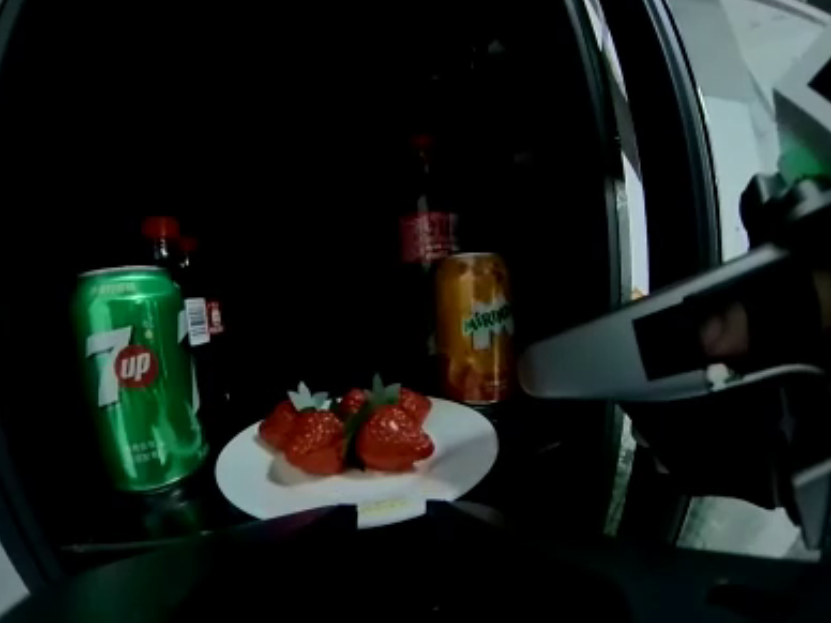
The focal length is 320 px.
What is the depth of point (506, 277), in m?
0.23
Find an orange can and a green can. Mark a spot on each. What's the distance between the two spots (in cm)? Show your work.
Orange can: at (470, 326), depth ≈ 23.6 cm
Green can: at (138, 377), depth ≈ 13.6 cm
Offset in the image plane ≈ 18.7 cm
Depth offset = 23.6 − 13.6 = 10.0 cm
Distance = √(offset in the image plane² + depth offset²) = √(18.7² + 10.0²) = 21.2 cm
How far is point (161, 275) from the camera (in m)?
0.15
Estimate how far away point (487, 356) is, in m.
0.24
